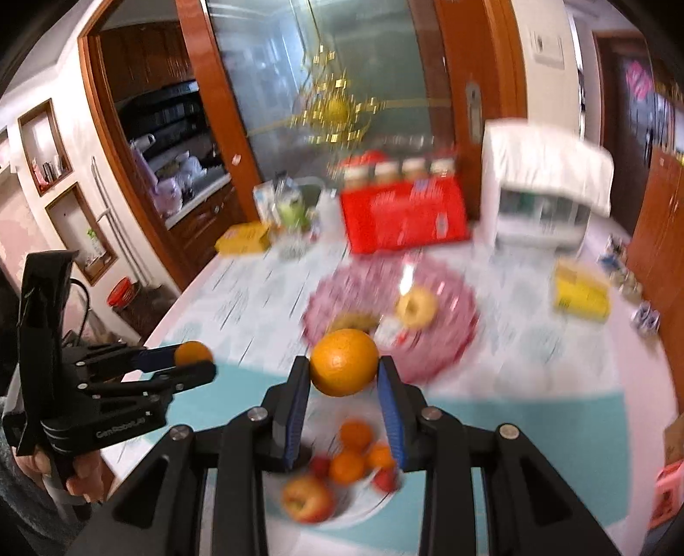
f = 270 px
The distance from the camera to the spot at (255, 450) comes out to 2.5 inches.
The 3D distance between the spot at (445, 394) and the spot at (314, 404) comes to 7.8 inches.
In terms of distance to the camera, between the spot at (314, 404) and the spot at (396, 484) the larger belongs to the spot at (314, 404).
Relative to the camera, the spot at (126, 336) sits at a depth of 49.8 inches.
The spot at (445, 394) lies at roughly 13.2 inches from the camera.
The camera sees the spot at (449, 475) at a depth of 1.9 inches.
In the real scene, the spot at (142, 218) and the spot at (126, 336) are separated by 31.2 inches, point to point.
The vector from the spot at (449, 475) to the spot at (396, 484) has a length of 10.9 inches.
